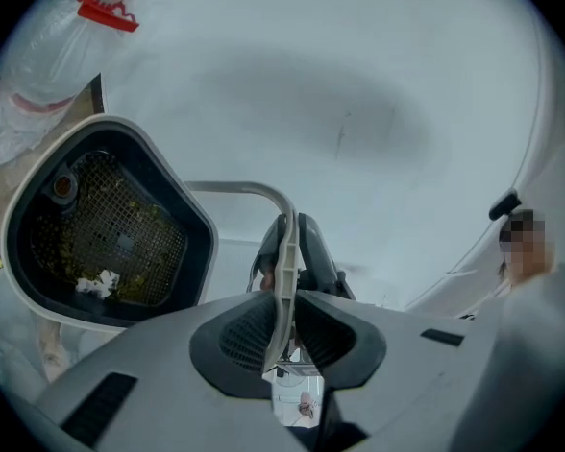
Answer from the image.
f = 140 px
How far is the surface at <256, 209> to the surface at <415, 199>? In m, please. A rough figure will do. They're about 0.57 m apart.
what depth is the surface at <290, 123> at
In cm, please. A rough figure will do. Depth: 31 cm.
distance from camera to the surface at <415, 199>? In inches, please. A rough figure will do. That's 16 in.
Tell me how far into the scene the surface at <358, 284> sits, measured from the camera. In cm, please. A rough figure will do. It's 68 cm away.
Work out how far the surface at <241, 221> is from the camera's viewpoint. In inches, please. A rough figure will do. Approximately 20 in.
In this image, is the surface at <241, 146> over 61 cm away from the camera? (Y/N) N.
